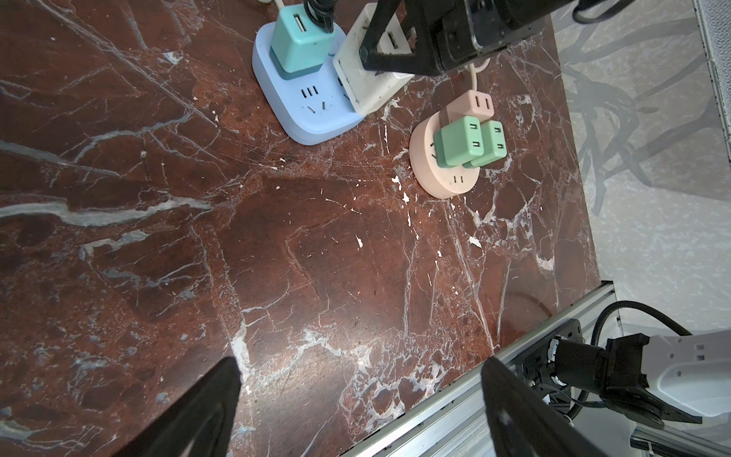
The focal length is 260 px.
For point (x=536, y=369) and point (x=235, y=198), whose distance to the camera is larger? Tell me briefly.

It's point (x=536, y=369).

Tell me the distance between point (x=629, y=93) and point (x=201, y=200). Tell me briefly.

The distance is about 80.1 centimeters.

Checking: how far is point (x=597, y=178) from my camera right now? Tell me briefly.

I'd say 59.5 centimeters.

